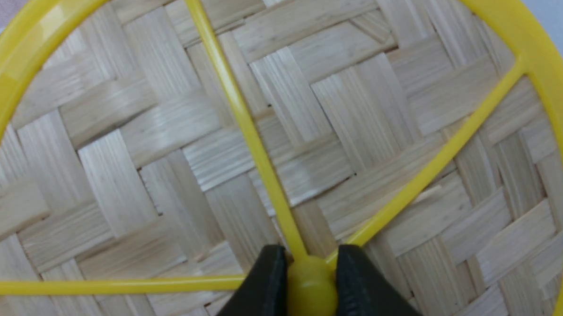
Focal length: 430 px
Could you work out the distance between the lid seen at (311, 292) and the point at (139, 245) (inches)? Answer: about 2.1 inches
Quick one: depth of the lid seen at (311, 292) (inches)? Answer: about 4.2 inches
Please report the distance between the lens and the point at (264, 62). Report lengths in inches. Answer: about 5.0 inches
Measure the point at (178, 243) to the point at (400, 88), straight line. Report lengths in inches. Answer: about 3.1 inches
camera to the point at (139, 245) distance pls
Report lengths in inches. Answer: about 4.9 inches
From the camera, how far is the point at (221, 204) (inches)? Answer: about 4.9 inches
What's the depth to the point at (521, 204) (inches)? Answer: about 5.2 inches
